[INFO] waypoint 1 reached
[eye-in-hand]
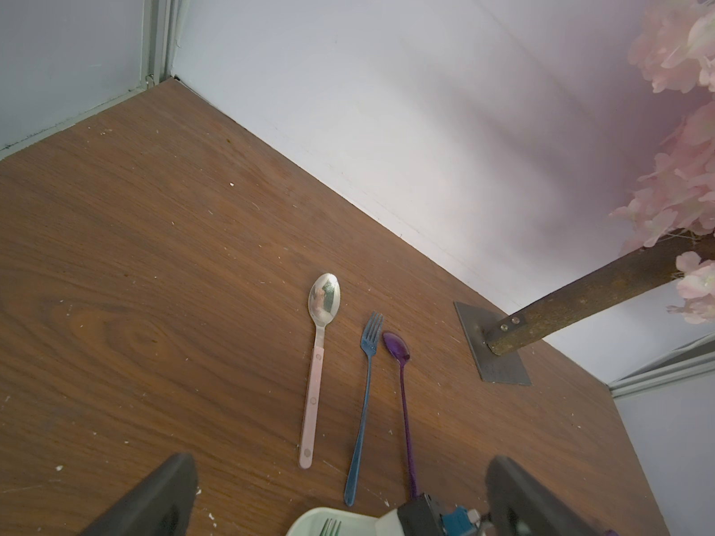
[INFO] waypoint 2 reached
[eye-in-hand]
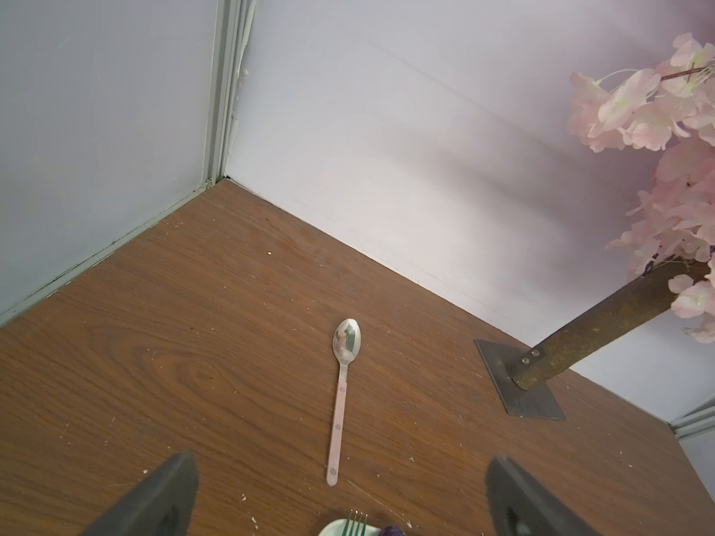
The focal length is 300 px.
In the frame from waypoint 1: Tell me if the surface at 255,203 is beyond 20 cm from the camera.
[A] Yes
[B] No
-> A
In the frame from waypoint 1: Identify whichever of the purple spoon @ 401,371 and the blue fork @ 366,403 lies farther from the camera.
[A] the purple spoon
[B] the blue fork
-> A
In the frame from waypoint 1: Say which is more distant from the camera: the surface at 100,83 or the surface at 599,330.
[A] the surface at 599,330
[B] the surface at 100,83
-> A
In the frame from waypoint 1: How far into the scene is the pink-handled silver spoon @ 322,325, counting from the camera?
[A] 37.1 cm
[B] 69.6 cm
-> A
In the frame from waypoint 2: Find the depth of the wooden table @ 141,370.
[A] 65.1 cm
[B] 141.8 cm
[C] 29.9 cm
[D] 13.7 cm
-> C
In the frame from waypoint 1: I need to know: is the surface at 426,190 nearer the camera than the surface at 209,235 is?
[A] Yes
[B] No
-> B
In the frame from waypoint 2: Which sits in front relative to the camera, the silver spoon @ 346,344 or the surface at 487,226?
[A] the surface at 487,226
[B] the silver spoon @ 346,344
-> B
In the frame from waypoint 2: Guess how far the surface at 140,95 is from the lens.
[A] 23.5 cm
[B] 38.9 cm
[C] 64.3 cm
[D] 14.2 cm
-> B
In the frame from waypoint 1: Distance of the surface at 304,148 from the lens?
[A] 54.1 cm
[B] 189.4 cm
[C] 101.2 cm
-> A
